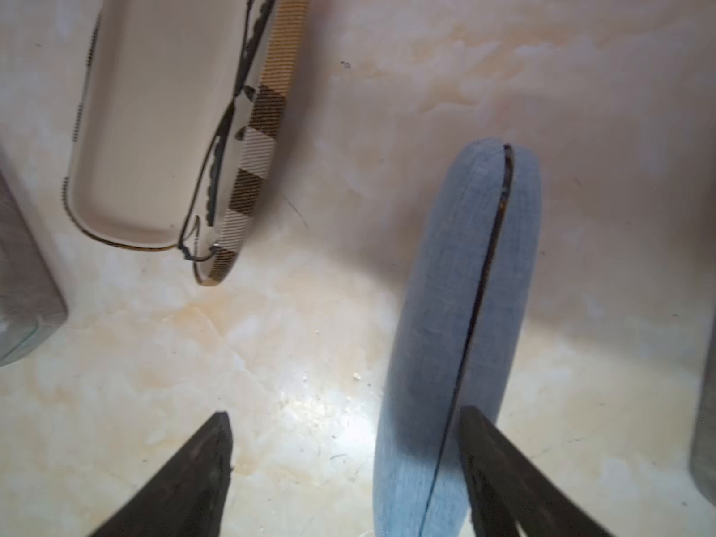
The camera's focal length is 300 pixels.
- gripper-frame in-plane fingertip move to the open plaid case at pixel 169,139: left 99 mm, up 71 mm
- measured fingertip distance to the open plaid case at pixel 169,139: 170 mm
